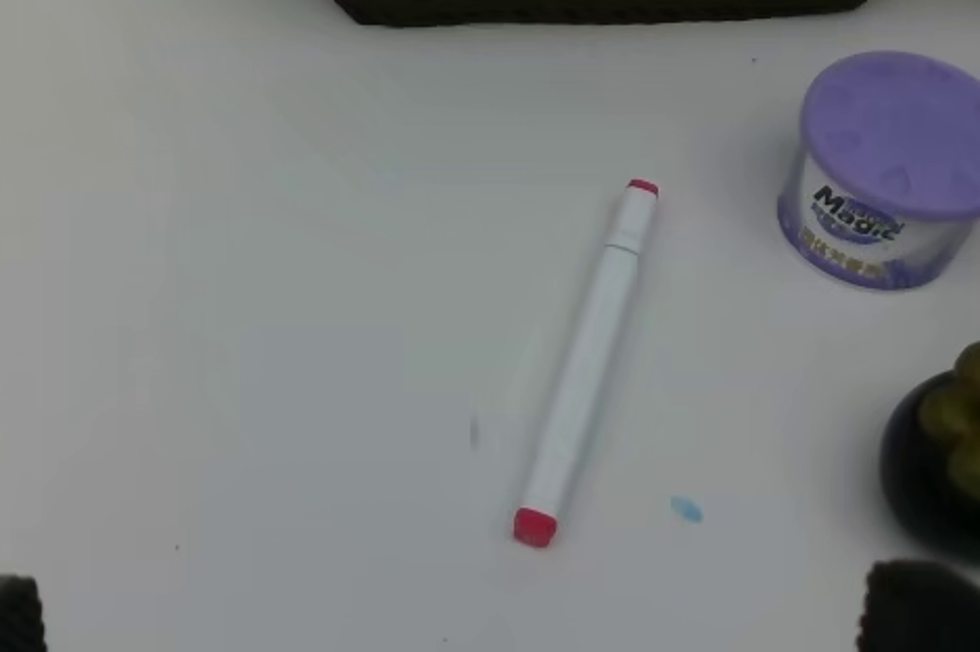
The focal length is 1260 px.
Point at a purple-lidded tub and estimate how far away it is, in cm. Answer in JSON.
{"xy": [912, 155], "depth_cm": 53.7}
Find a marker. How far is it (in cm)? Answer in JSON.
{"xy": [567, 427], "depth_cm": 52.7}
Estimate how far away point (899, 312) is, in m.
0.590
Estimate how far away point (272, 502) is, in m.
0.516
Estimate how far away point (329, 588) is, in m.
0.495
